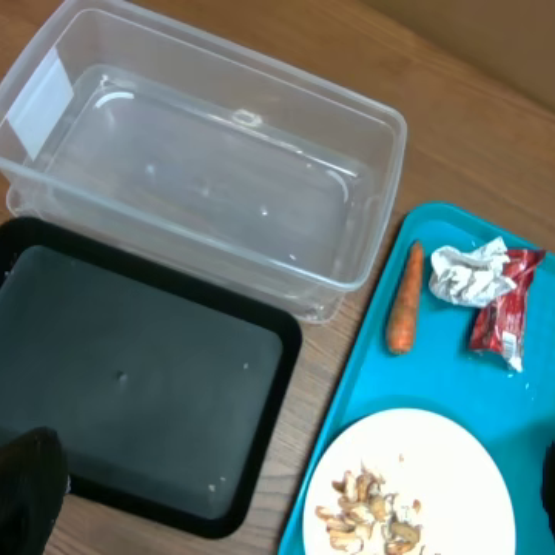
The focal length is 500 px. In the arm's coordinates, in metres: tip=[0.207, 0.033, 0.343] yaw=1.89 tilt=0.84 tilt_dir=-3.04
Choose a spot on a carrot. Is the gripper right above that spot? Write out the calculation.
Carrot: at (403, 318)
Spot straight below the gripper: (206, 463)
Gap right in the picture ≈ 0.173 m
Gap up in the picture ≈ 0.130 m
Picture right, in the arm's axes = (cos(yaw), sin(yaw)) = (cos(1.89), sin(1.89)) = (-0.314, 0.949)
Picture up, in the arm's axes = (-sin(yaw), cos(yaw)) = (-0.949, -0.314)
Move = gap right * picture right + gap up * picture up = 0.173 * (-0.314, 0.949) + 0.130 * (-0.949, -0.314) = (-0.178, 0.123) m
Goal = tip + move = (0.207, 0.033) + (-0.178, 0.123) = (0.029, 0.156) m
Distance to move = sqrt((-0.178)^2 + 0.123^2) = 0.216 m
Lined up (within 0.02 m)? 0.216 >= 0.02, so no
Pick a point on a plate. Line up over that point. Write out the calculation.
Plate: at (409, 444)
Spot straight below the gripper: (206, 463)
Gap right in the picture ≈ 0.179 m
Gap up in the picture ≈ 0.017 m
Picture right, in the arm's axes = (cos(yaw), sin(yaw)) = (cos(1.89), sin(1.89)) = (-0.314, 0.949)
Picture up, in the arm's axes = (-sin(yaw), cos(yaw)) = (-0.949, -0.314)
Move = gap right * picture right + gap up * picture up = 0.179 * (-0.314, 0.949) + 0.017 * (-0.949, -0.314) = (-0.072, 0.165) m
Goal = tip + move = (0.207, 0.033) + (-0.072, 0.165) = (0.135, 0.198) m
Distance to move = sqrt((-0.072)^2 + 0.165^2) = 0.180 m
Lined up already (within 0.02 m)? 0.180 >= 0.02, so no
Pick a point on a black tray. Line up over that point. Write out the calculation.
Black tray: at (91, 346)
Spot straight below the gripper: (206, 463)
Gap right in the picture ≈ -0.103 m
Gap up in the picture ≈ 0.092 m
Picture right, in the arm's axes = (cos(yaw), sin(yaw)) = (cos(1.89), sin(1.89)) = (-0.314, 0.949)
Picture up, in the arm's axes = (-sin(yaw), cos(yaw)) = (-0.949, -0.314)
Move = gap right * picture right + gap up * picture up = -0.103 * (-0.314, 0.949) + 0.092 * (-0.949, -0.314) = (-0.055, -0.127) m
Goal = tip + move = (0.207, 0.033) + (-0.055, -0.127) = (0.152, -0.094) m
Distance to move = sqrt((-0.055)^2 + (-0.127)^2) = 0.138 m
Lined up already (within 0.02 m)? 0.138 >= 0.02, so no
